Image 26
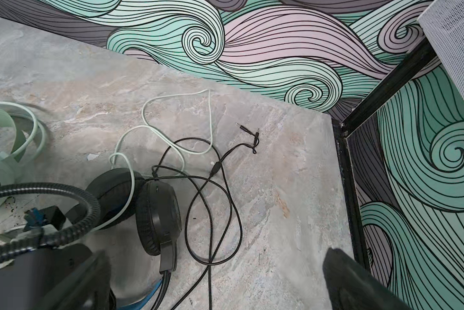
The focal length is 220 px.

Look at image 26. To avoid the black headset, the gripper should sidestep right.
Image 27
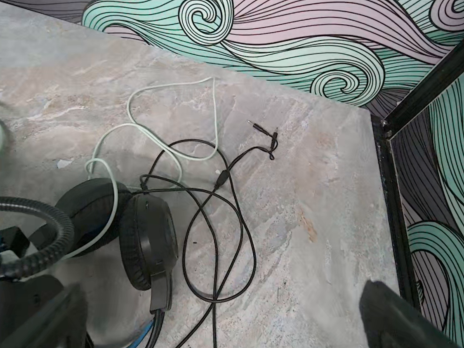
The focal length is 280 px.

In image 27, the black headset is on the left.
